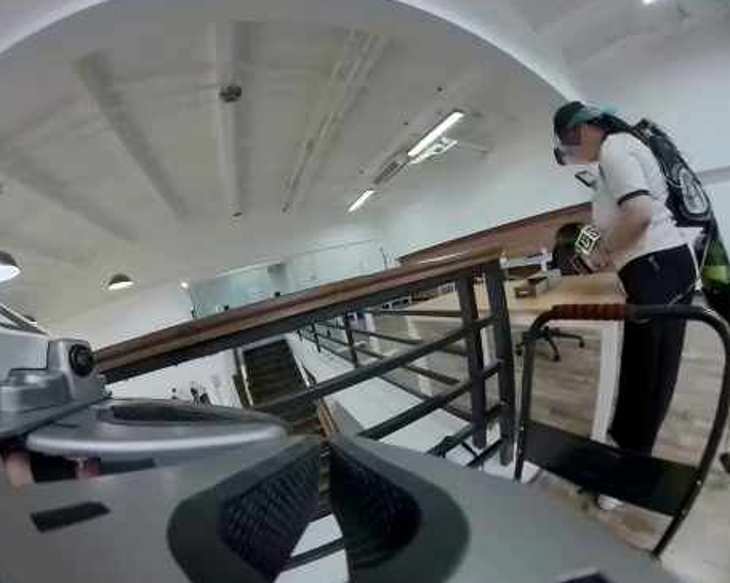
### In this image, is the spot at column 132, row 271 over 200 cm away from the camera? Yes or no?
Yes

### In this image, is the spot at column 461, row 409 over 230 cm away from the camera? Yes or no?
No

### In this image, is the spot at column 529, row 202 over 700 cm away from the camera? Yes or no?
No

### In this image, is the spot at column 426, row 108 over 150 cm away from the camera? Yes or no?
Yes

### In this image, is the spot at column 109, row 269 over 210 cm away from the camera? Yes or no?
Yes

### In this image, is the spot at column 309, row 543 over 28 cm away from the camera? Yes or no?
Yes

